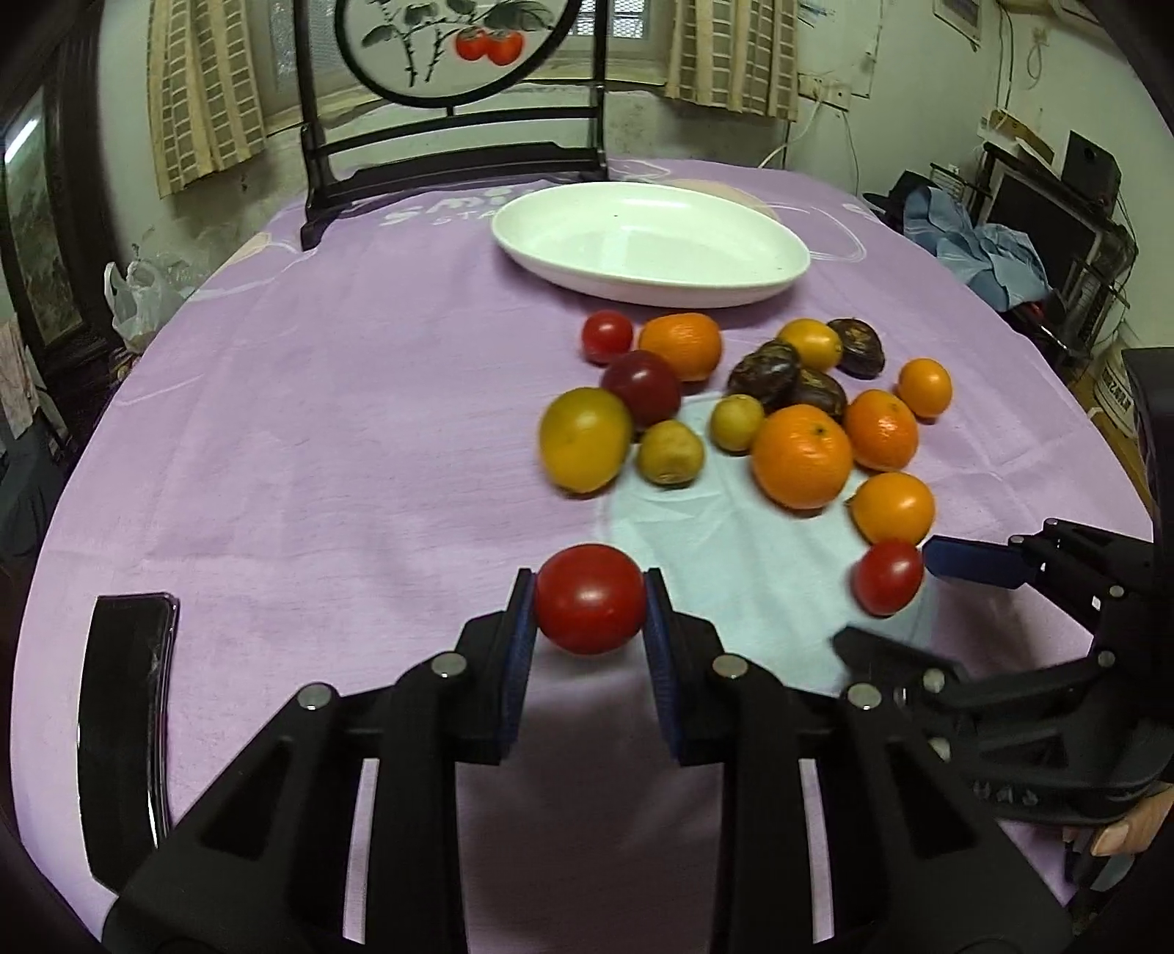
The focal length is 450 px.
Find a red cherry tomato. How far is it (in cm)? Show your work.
Pixel: (590, 609)
Edge pixels: (534, 604), (646, 594)
Span in the image = √((646 − 534)² + (604 − 594)²) = 112 px
True span ≈ 2.6 cm
Distance = focal length × true span ÷ span in the image = 450 × 2.6 ÷ 112 = 10.4 cm
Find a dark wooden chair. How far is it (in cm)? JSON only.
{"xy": [455, 154], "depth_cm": 42.6}
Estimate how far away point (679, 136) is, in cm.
93.4
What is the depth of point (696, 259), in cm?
33.8
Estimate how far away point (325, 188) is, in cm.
40.6
